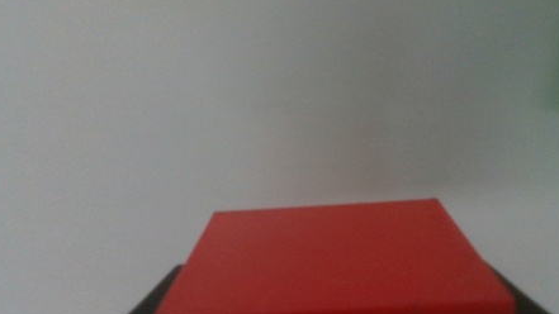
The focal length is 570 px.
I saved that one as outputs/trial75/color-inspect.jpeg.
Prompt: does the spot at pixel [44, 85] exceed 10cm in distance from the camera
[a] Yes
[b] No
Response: [a] Yes

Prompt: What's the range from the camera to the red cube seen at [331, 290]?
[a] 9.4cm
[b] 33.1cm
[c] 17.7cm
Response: [a] 9.4cm

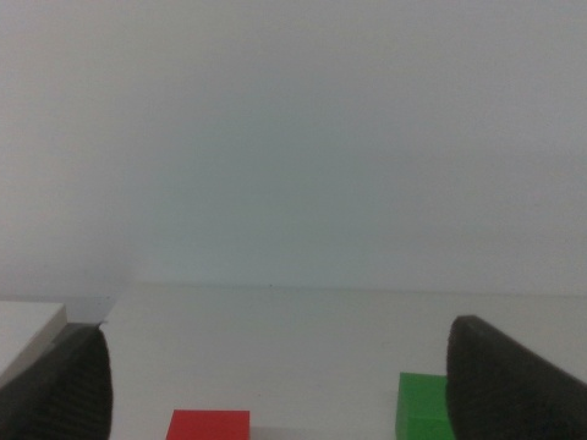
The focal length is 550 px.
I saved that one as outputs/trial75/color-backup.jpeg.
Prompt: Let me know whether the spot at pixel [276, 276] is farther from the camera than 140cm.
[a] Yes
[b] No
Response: [b] No

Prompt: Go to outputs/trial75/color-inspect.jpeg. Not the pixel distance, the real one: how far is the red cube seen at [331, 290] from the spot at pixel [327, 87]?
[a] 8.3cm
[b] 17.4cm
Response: [a] 8.3cm

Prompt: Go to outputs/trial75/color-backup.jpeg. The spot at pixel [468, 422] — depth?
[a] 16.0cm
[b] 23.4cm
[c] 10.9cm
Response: [c] 10.9cm

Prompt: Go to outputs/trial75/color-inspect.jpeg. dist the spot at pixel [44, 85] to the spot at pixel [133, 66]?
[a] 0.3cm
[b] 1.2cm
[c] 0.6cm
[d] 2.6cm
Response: [d] 2.6cm

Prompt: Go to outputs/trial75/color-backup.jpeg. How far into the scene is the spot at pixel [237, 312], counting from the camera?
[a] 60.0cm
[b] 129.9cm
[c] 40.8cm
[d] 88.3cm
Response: [a] 60.0cm

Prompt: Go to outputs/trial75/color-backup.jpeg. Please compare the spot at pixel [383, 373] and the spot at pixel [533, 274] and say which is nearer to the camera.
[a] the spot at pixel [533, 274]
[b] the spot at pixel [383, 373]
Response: [b] the spot at pixel [383, 373]

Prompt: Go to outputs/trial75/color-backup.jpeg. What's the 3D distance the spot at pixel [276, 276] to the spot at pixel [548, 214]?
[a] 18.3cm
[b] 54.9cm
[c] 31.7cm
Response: [c] 31.7cm

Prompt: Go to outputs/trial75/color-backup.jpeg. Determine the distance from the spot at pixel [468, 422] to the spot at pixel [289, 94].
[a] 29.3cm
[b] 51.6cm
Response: [b] 51.6cm

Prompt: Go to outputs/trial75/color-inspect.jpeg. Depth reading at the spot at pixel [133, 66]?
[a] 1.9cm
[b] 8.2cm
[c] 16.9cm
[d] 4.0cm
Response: [c] 16.9cm

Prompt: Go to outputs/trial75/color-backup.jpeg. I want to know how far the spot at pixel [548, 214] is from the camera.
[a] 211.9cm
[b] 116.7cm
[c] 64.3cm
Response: [c] 64.3cm

